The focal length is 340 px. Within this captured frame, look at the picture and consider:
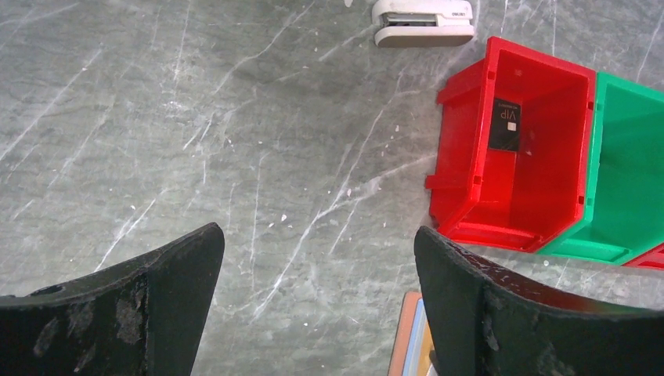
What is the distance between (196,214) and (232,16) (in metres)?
0.180

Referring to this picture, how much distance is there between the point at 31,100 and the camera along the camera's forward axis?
264mm

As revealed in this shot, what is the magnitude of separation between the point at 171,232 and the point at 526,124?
1.245ft

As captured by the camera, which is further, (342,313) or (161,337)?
(342,313)

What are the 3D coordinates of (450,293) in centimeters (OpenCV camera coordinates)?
(3.7, 3.2, 10.4)

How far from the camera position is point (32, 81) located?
264mm

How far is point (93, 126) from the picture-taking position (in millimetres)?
274

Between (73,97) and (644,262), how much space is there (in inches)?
23.64

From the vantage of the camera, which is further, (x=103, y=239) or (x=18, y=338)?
(x=103, y=239)

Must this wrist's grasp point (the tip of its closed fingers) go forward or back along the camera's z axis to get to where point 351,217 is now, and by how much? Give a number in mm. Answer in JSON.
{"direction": "forward", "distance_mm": 180}

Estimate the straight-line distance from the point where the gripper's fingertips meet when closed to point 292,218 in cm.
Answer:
16.8

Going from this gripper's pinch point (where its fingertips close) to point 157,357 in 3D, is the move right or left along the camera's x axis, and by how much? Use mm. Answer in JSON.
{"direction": "left", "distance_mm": 42}

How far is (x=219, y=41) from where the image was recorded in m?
0.301

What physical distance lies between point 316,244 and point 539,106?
10.86 inches

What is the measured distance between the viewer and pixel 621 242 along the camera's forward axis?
1.215 ft

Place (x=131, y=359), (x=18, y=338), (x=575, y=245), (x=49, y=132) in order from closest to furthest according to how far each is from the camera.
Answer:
(x=18, y=338)
(x=131, y=359)
(x=49, y=132)
(x=575, y=245)

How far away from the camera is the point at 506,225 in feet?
1.225

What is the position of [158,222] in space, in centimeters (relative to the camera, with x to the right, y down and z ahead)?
(-14.7, 2.7, 28.6)

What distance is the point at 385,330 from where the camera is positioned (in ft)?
1.103

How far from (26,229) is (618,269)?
2.045 feet

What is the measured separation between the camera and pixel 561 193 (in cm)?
31.7

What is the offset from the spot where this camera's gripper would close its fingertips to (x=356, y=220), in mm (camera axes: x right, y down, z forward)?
(31, 12, 182)

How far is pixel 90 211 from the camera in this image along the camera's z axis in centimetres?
27.3

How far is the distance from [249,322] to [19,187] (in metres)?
0.212

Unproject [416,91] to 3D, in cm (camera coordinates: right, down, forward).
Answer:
(8.9, -10.3, 35.1)

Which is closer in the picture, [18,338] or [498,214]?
[18,338]

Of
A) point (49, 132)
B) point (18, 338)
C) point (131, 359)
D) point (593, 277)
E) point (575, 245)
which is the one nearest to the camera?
point (18, 338)
